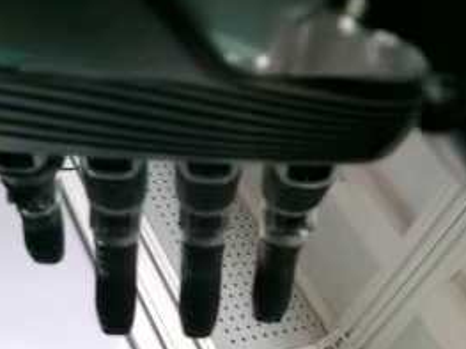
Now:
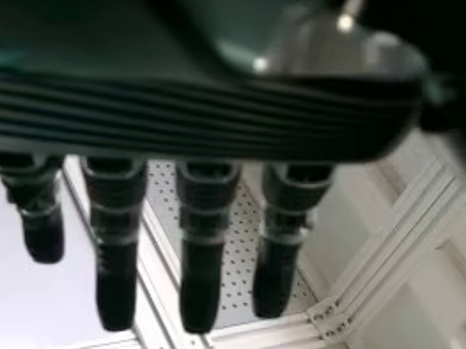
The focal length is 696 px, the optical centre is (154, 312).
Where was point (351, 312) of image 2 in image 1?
[362, 344]
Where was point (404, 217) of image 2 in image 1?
[415, 248]
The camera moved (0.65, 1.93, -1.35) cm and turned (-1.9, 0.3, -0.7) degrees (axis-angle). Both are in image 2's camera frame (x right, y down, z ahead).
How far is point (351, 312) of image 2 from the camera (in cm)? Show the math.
Match in image 1: (362, 344)
Lens distortion: too large to triangulate
Estimated depth ≈ 111.2 cm
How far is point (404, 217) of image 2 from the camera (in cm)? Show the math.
Match in image 1: (415, 248)
Lens distortion: too large to triangulate
Estimated depth ≈ 96.4 cm
